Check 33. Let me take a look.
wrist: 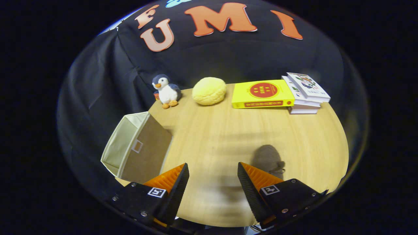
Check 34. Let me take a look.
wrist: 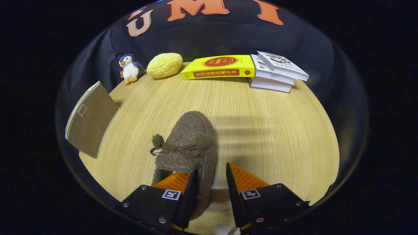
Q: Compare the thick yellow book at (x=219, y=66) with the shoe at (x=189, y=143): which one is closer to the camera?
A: the shoe
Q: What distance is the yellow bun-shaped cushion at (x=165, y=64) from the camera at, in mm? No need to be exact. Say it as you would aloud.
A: three hundred fifty-two millimetres
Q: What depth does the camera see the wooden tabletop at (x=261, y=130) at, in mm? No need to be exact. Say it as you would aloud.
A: two hundred nineteen millimetres
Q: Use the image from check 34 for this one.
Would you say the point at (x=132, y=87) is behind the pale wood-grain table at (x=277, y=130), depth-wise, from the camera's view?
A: yes
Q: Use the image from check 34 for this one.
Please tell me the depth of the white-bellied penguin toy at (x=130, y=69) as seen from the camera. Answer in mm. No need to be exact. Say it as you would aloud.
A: four hundred millimetres
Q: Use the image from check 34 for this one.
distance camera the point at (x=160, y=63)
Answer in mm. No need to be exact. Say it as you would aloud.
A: three hundred forty-one millimetres
